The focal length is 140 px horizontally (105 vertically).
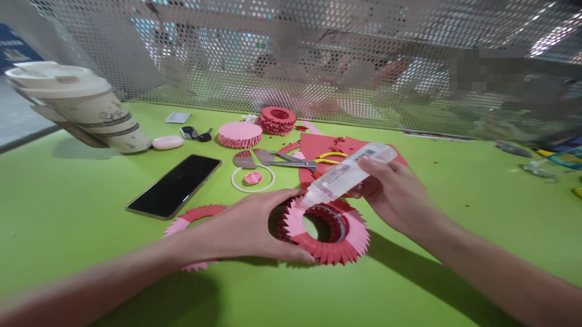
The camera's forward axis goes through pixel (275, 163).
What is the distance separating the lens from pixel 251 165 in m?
0.322

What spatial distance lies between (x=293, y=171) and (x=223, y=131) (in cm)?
21.6

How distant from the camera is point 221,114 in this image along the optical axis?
1.558 feet

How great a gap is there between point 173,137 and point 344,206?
1.320ft

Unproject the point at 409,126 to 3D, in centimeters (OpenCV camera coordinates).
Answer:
(54.0, -19.8, 57.6)

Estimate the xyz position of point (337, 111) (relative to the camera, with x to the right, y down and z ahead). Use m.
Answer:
(0.251, -0.271, 0.569)

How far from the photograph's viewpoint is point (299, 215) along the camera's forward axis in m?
0.191

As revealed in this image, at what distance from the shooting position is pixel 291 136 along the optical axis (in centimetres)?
43.5

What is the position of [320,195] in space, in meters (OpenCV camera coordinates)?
(0.060, 0.056, 0.188)

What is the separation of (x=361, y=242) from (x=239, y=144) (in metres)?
0.324

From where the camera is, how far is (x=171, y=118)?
424 mm

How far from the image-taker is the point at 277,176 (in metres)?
0.312

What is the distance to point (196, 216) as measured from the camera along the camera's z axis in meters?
0.227

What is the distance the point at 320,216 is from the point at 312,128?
370 mm

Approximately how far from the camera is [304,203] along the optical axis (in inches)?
7.54

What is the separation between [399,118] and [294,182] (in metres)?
0.638

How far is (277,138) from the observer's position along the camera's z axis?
0.421 meters
